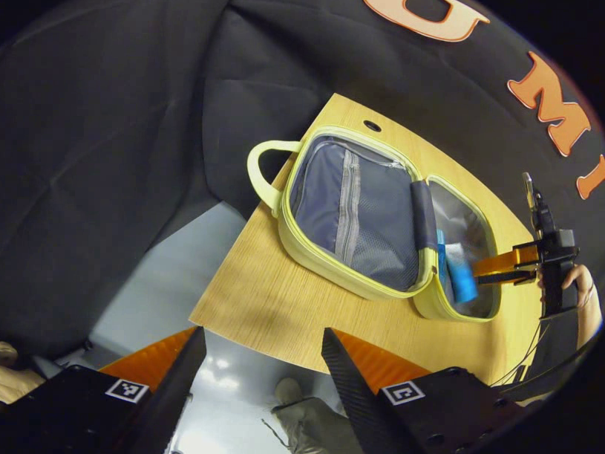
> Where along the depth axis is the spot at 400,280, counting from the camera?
About 29.6 centimeters.
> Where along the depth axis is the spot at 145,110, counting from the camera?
About 41.1 centimeters.
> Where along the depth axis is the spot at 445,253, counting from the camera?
About 39.2 centimeters.
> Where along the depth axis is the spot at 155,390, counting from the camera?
About 5.6 centimeters.
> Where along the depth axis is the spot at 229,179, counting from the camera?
About 93.2 centimeters.
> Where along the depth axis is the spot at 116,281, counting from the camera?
About 69.9 centimeters.
